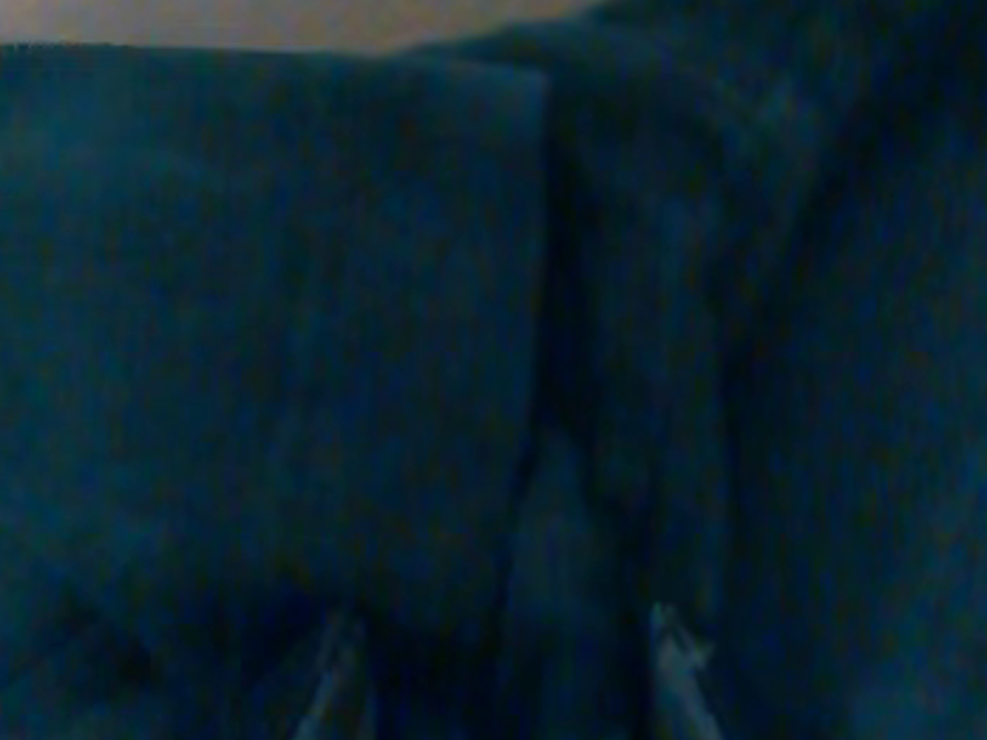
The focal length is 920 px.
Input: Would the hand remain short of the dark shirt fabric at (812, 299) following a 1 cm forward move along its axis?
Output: yes
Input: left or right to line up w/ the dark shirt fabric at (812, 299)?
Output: right
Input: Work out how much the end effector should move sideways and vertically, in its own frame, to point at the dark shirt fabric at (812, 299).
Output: right: 3.7 cm, then up: 2.5 cm
